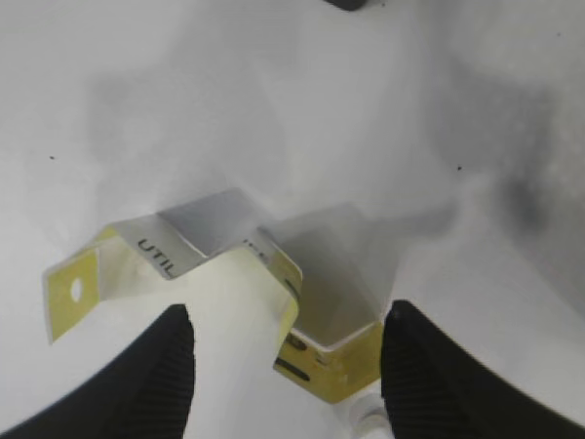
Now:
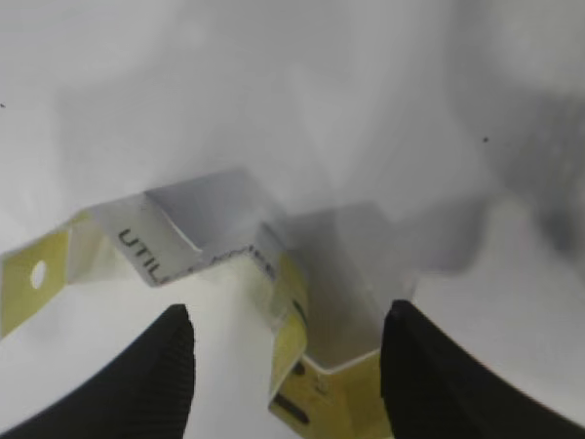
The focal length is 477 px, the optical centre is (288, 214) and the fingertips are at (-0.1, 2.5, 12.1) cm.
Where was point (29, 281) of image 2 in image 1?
[70, 294]
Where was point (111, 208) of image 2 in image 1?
[130, 224]
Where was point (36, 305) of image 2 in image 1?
[78, 316]
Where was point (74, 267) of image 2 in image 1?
[104, 284]
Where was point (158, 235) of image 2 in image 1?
[170, 243]
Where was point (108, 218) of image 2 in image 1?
[128, 231]
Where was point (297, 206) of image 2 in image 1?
[287, 212]
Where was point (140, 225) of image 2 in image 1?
[155, 236]
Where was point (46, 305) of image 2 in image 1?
[86, 316]
